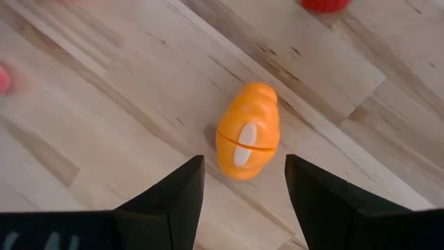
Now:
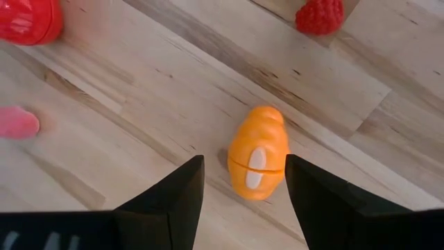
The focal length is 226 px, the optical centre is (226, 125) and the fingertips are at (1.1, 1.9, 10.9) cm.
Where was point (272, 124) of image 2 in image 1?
[266, 102]
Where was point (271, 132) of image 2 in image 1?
[264, 109]
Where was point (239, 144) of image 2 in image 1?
[230, 119]
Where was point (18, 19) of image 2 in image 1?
out of view
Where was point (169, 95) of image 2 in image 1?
[159, 62]
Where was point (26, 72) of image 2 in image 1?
out of view
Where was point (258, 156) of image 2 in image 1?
[249, 132]
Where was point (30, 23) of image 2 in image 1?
out of view
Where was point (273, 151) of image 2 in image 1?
[265, 128]
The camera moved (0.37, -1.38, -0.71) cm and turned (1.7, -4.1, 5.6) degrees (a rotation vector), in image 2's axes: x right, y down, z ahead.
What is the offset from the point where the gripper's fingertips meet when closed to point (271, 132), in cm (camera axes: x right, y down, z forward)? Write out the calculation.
In image 1: (264, 109)
Lens distortion: small
Corrected for the turn = (264, 109) rotated by (-1.7, 4.1, -5.6) degrees = (279, 111)
Shift in y = 111 - 132 = -21 px
Pixels from centre = 111 - 125 = -14 px
Depth = (focal length · move down - pixels from centre · move ahead) / shift = (226 · (-1.38) - (-14) · (-0.71)) / (-21) = (-311.88 - 9.94) / (-21) = -321.82 / (-21) = 15.3 cm
Right of the camera = (x - centre x) · depth / focal length = (271 - 226) · 15.3 / 226 = 3.0 cm
Down from the camera = (y - centre y) · depth / focal length = (132 - 125) · 15.3 / 226 = 0.5 cm
Offset = (right, down, depth) - fingertips = (3.0, 0.5, 15.3) - (1.1, 1.9, 10.9) = (1.9, -1.4, 4.4) cm
Would the fingertips close on that exact spot? no
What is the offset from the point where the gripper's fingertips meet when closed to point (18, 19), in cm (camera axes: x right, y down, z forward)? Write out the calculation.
In image 1: out of view, so can't triangulate
Depth ≈ 16.1 cm
Right of the camera ≈ -15.0 cm
Down from the camera ≈ -7.7 cm
Offset = (right, down, depth) - fingertips = (-15.0, -7.7, 16.1) - (1.1, 1.9, 10.9) = (-16.1, -9.6, 5.2) cm
Would the fingertips close on that exact spot? no
